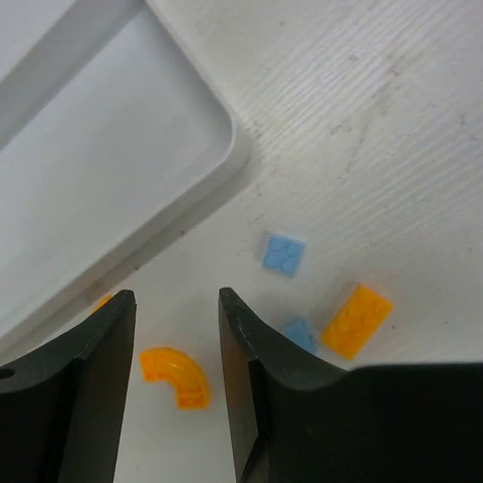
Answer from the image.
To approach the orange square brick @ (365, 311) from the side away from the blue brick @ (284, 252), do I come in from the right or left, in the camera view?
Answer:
right
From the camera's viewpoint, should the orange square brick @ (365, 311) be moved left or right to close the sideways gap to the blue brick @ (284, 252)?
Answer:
left
